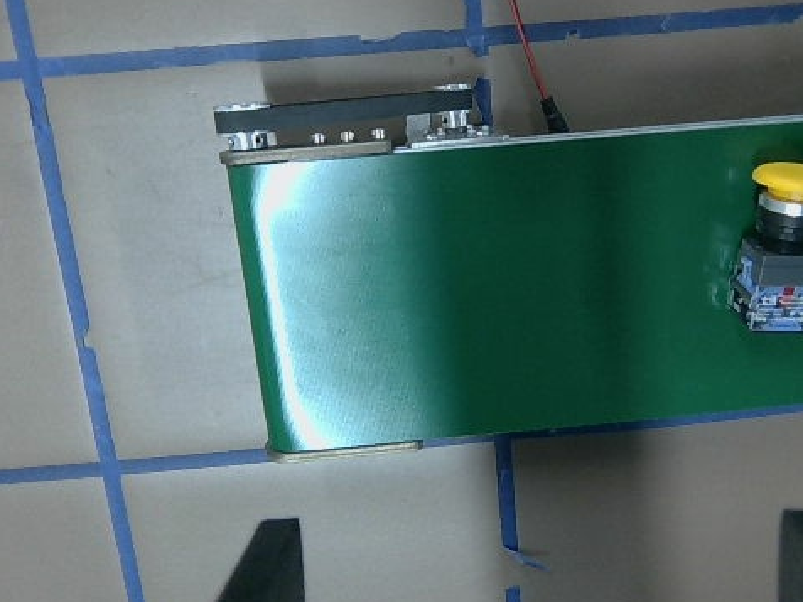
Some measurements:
<question>what correction lines the end effector up with the yellow button at 790,181? horizontal and vertical</question>
<answer>5.2 in right and 2.6 in up</answer>
<question>Distance of the yellow button at 790,181 from the lens?</question>
<answer>14.3 in</answer>
